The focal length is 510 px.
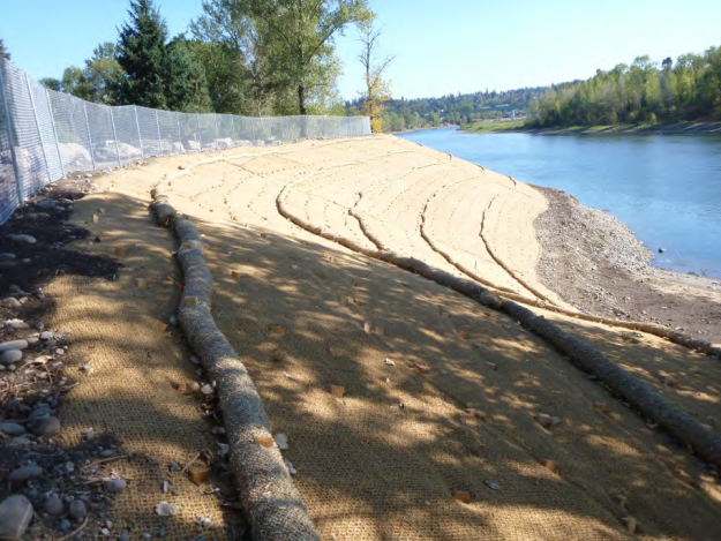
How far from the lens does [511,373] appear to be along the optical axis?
542 centimetres

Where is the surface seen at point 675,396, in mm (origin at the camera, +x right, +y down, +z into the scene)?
(3540, 1413, 5754)

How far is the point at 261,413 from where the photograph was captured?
10.8 feet

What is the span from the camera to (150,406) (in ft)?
10.6

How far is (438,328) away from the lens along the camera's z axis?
608 centimetres

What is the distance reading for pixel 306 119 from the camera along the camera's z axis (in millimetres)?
33285

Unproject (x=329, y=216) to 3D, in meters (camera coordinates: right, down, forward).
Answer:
(-1.01, -1.75, 16.56)

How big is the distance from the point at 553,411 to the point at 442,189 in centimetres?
2469

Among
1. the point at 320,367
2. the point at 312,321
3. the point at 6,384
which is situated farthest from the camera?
the point at 312,321

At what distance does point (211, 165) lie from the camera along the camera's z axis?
729 inches

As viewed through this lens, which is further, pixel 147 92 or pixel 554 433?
pixel 147 92

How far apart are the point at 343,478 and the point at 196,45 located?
47.0 metres

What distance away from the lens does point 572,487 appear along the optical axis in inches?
147

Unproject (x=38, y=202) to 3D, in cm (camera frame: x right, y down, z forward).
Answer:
(-479, -101, 763)

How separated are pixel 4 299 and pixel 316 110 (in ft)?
158

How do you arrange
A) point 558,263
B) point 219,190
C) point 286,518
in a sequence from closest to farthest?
1. point 286,518
2. point 219,190
3. point 558,263

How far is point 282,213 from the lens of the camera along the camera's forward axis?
14604 mm

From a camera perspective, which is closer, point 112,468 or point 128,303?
point 112,468

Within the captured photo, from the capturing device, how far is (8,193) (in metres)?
7.10

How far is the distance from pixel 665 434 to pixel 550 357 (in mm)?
1509

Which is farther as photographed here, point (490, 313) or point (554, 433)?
point (490, 313)

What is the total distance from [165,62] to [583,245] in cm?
2622

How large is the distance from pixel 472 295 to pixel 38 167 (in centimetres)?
788
